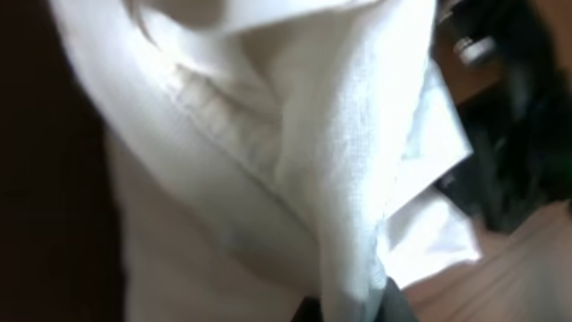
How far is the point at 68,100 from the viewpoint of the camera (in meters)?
0.22

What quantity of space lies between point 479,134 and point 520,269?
260 mm

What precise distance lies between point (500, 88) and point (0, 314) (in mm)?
240

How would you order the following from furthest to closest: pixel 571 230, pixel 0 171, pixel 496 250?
pixel 571 230, pixel 496 250, pixel 0 171

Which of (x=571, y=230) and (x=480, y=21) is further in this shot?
(x=571, y=230)

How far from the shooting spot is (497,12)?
0.22m

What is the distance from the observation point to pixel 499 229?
0.721 ft

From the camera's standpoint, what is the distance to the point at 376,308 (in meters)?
0.08

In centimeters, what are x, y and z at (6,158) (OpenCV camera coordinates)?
(-11.2, -0.1, 20.4)

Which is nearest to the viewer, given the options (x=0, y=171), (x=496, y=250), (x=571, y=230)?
(x=0, y=171)

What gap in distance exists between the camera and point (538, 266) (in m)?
0.43

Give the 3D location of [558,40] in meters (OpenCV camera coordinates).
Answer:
(0.341, -0.151, 0.524)

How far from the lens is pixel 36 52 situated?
21.4 centimetres

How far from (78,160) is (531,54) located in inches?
8.76

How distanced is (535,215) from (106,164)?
403mm

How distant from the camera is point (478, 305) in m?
0.37

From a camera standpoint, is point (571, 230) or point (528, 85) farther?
point (571, 230)

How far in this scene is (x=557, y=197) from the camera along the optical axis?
209 mm

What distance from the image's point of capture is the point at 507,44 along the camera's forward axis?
0.22 meters

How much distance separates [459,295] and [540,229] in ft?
0.50

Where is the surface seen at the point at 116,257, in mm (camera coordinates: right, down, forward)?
(-75, 43, 222)

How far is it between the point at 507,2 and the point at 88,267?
9.34 inches
